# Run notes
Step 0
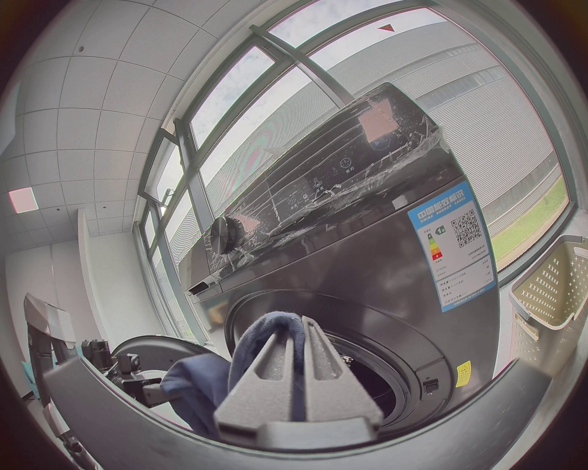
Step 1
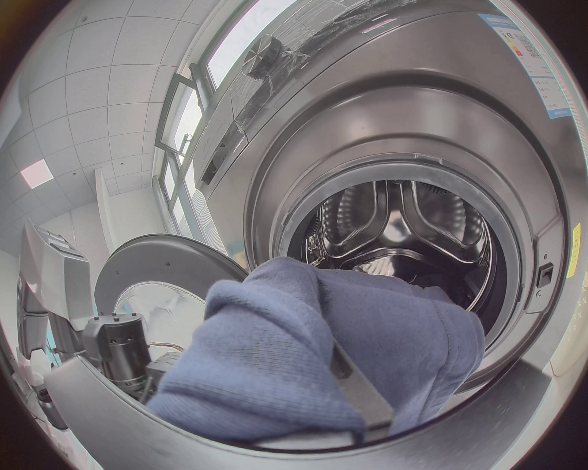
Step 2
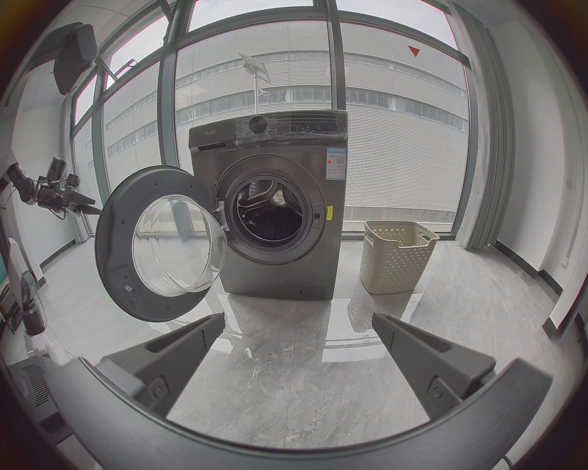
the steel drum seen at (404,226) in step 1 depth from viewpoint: 36 cm
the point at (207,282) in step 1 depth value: 24 cm
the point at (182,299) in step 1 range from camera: 23 cm
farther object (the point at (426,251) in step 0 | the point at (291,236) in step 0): the point at (291,236) in step 0
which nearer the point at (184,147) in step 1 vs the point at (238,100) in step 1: the point at (238,100) in step 1
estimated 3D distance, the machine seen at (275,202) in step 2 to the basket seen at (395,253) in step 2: 59 cm
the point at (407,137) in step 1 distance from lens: 10 cm
